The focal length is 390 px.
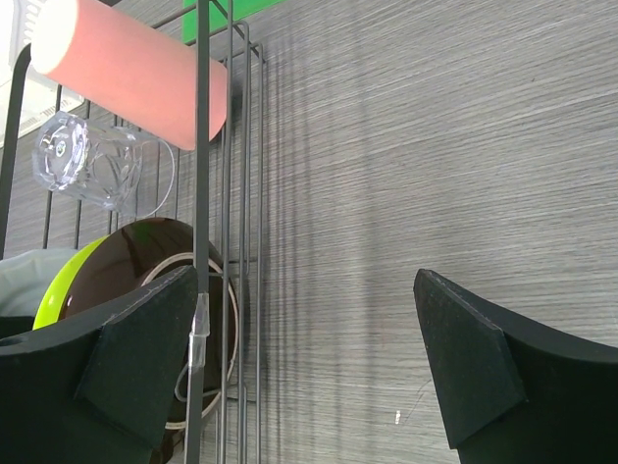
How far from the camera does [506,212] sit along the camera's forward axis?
237 millimetres

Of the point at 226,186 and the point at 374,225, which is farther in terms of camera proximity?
the point at 226,186

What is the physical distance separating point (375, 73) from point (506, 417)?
0.272 metres

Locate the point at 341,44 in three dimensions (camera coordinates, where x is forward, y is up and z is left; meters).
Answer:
(0.318, 0.156, -0.027)

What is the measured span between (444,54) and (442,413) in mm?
245

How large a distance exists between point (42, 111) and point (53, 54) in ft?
1.126

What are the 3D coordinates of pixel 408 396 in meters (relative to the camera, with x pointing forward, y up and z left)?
(0.251, -0.108, -0.065)

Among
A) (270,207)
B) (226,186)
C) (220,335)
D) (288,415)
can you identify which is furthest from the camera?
(226,186)

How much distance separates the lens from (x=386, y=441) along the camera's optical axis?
0.253 m

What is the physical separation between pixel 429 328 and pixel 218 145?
299 millimetres

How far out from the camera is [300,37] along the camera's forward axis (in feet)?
1.117

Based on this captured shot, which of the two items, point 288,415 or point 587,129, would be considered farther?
point 288,415

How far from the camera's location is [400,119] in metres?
0.282

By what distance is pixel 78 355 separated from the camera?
0.075 m

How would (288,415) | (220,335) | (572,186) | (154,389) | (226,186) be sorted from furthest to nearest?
1. (226,186)
2. (288,415)
3. (220,335)
4. (572,186)
5. (154,389)

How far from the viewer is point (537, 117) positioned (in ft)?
0.774

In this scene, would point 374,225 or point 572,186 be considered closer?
point 572,186

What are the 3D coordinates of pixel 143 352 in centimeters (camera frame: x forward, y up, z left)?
(10.3, -3.2, 4.4)

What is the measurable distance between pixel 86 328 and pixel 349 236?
220 mm

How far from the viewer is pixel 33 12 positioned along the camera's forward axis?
0.477 meters

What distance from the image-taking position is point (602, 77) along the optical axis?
0.222 meters

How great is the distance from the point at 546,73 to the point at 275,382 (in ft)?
0.944

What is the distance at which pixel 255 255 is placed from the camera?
1.091 ft
